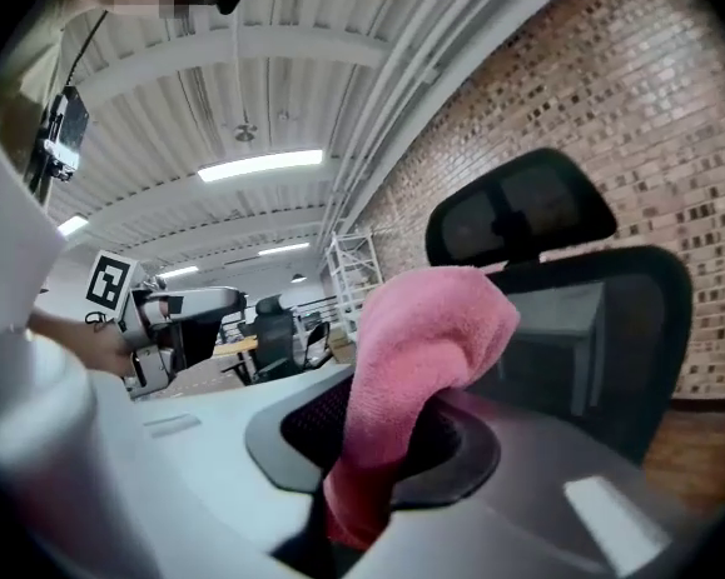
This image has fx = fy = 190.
At what distance from the camera does the surface at (x=462, y=136) appear in mm?
1033
Depth reading at the surface at (x=480, y=256) in mm?
336
Give me the depth of the cloth seen at (x=415, y=362). Measure in mm.
72
What's the depth of the surface at (x=256, y=224) in this frame in mm?
3313
Depth to the surface at (x=267, y=195), please. Measure in mm.
2828
What depth does the camera see the surface at (x=465, y=130) at in mm?
990
Distance of the surface at (x=391, y=398) from the lens in mm?
69
What's the range from the camera to the surface at (x=381, y=140) in mm?
1612
